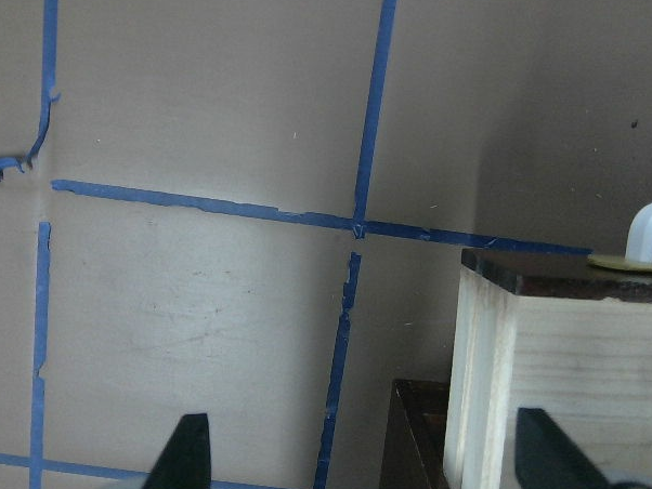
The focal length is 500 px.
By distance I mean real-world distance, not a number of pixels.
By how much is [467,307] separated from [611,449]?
12.2 centimetres

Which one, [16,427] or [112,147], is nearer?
[112,147]

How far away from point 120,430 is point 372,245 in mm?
259

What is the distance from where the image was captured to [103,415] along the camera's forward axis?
41.3 centimetres

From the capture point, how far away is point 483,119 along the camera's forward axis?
37.5cm

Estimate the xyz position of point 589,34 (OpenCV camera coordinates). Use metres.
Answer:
(0.191, -0.152, 0.365)

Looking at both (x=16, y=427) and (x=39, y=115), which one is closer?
(x=39, y=115)

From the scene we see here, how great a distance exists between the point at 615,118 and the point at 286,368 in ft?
1.039

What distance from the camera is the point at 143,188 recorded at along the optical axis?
38.0cm

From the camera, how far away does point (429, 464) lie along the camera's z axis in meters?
0.294

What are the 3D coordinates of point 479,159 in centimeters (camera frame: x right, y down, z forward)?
(11.5, -6.4, 38.0)

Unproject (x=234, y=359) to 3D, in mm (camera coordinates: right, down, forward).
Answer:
(-74, 93, 406)

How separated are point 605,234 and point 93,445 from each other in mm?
448

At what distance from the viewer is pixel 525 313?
0.275 metres

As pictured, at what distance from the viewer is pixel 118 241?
38.7cm

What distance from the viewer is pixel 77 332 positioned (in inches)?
15.74

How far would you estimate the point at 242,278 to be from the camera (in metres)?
0.394

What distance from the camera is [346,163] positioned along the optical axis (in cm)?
37.9

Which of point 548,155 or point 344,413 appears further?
point 344,413

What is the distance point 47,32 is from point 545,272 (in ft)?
1.205

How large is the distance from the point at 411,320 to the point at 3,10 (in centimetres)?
38.0
